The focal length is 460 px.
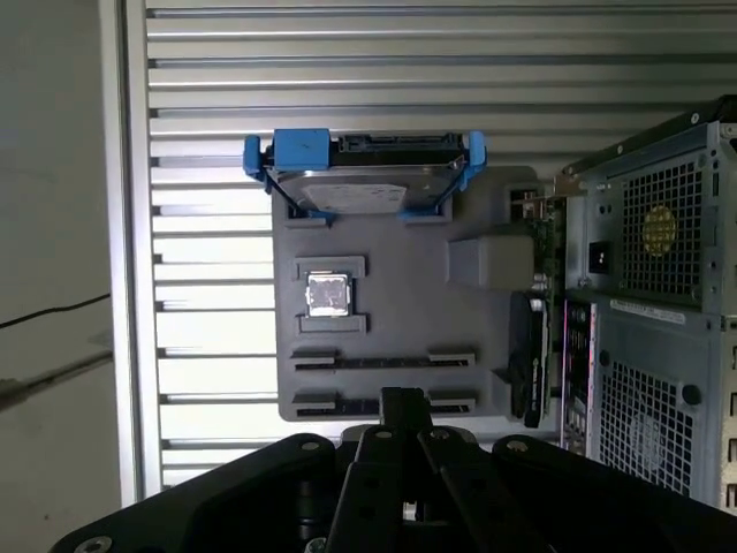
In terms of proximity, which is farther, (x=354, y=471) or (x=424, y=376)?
(x=424, y=376)

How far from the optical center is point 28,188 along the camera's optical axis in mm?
1195

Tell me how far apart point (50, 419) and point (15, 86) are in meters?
0.890

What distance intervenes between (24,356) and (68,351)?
0.123m

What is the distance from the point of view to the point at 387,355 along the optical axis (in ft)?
1.217

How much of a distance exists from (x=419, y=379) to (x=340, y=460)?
0.264 m

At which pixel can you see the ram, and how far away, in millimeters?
[380,361], 369 millimeters

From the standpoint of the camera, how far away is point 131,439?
379 millimetres

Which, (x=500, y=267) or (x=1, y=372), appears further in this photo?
(x=1, y=372)

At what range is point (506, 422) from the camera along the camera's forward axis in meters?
0.384

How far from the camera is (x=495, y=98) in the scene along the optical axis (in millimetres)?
370

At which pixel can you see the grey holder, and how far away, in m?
[397, 289], 0.368 m

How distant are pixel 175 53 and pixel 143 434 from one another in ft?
1.042

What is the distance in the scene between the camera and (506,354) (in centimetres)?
37.2

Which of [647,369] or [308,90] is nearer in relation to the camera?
[647,369]

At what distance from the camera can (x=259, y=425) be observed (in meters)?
0.382

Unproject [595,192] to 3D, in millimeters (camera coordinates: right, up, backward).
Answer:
(174, 68, -347)

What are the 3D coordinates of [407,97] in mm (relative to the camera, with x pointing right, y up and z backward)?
(31, 150, -369)

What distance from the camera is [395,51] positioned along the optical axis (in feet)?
1.205
